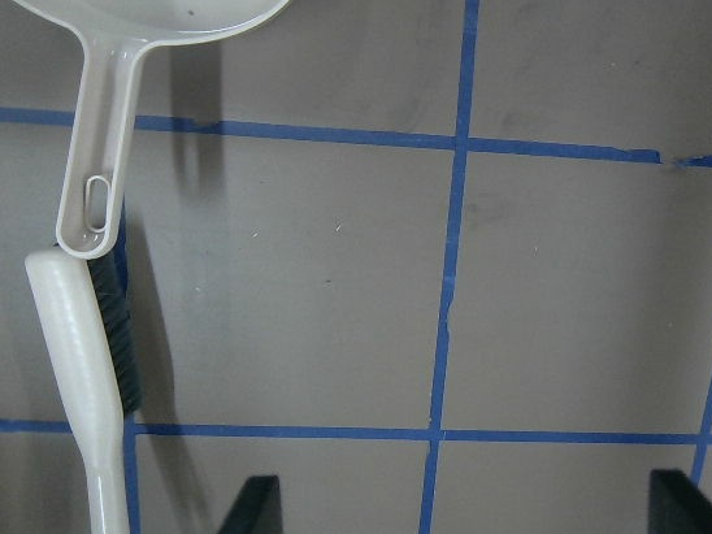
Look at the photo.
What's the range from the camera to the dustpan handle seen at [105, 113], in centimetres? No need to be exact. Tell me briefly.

About 35 cm.

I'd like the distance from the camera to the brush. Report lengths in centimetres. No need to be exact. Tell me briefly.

Around 39 cm.

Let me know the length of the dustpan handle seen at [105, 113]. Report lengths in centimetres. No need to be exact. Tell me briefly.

Estimated 13 cm.

